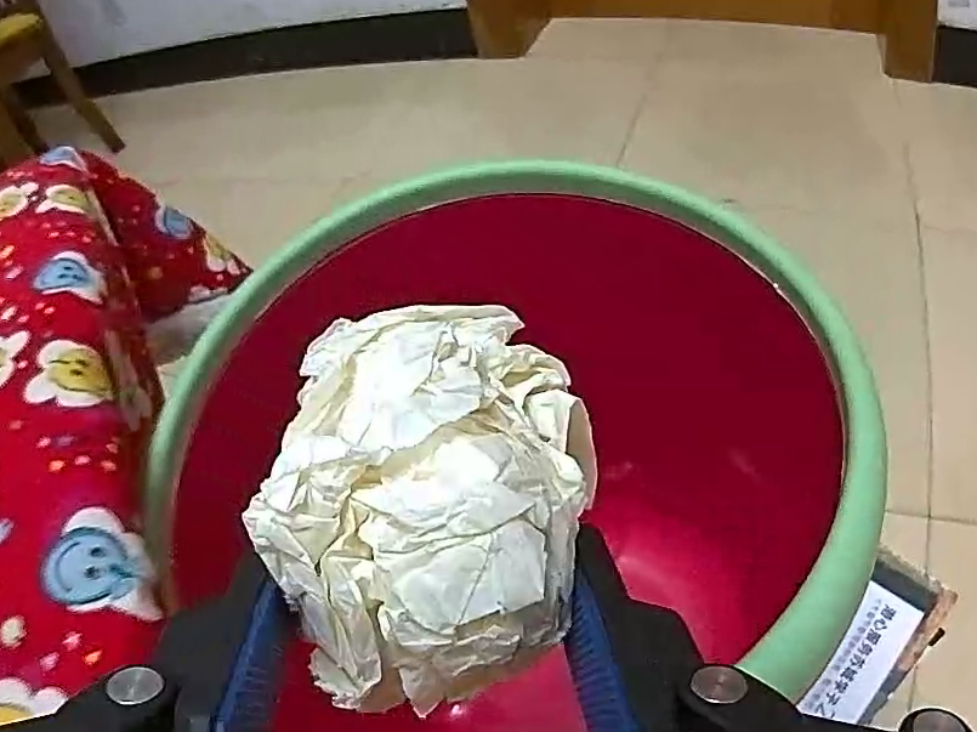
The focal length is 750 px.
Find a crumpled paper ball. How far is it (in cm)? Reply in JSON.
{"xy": [431, 503], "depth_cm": 9.4}
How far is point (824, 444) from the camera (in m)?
0.203
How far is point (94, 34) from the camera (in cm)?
201.4
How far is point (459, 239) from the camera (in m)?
0.311
